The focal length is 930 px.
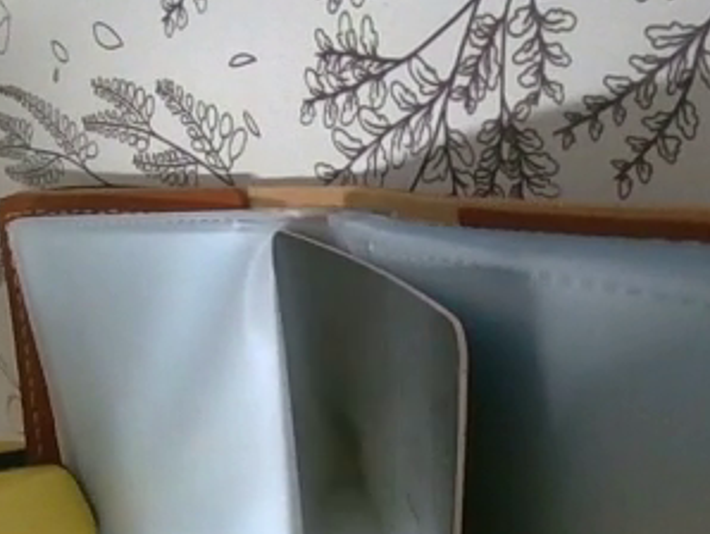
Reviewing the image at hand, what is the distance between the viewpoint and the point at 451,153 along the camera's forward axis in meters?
0.102

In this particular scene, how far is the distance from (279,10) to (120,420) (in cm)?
6.9

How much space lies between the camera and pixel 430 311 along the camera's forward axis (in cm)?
9.0

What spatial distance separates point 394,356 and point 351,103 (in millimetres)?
31

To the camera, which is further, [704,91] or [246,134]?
[246,134]

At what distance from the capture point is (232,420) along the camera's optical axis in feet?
0.425

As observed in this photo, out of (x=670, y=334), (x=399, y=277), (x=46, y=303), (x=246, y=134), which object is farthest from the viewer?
(x=46, y=303)

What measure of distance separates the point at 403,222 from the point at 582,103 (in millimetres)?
24

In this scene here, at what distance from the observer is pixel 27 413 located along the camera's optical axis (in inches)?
6.62

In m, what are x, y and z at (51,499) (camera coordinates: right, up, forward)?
(-0.048, -0.037, 0.150)

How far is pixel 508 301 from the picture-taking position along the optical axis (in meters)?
0.086

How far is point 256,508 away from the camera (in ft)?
0.429

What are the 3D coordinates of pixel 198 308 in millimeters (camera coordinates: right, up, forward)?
(-21, -6, 129)

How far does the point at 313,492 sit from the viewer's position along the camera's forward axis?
12.1 centimetres

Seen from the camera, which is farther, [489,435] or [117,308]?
[117,308]

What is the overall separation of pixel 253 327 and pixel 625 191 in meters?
0.056

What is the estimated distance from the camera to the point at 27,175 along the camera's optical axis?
164mm

